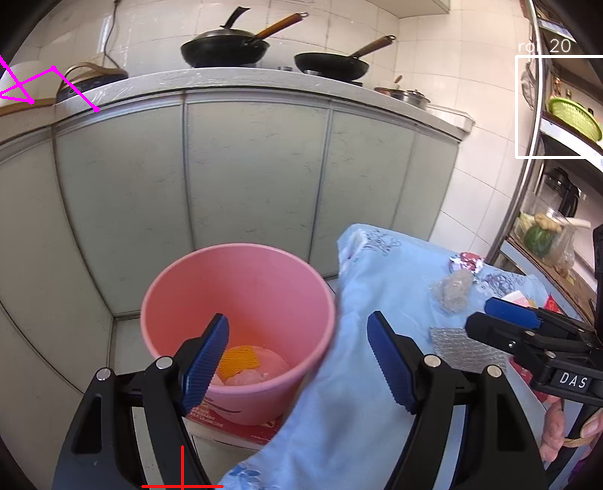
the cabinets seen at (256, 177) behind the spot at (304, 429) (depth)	46 cm
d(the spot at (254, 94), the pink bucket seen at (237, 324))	53 cm
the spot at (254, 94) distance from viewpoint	47 cm
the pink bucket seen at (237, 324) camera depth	40 cm
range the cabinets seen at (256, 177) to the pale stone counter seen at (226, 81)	28 cm
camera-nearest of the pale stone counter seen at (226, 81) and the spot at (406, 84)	The pale stone counter seen at (226, 81)
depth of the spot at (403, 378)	7 cm
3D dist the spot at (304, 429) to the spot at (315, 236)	71 cm
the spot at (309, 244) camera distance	83 cm
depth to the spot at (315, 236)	82 cm
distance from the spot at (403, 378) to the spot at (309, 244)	77 cm
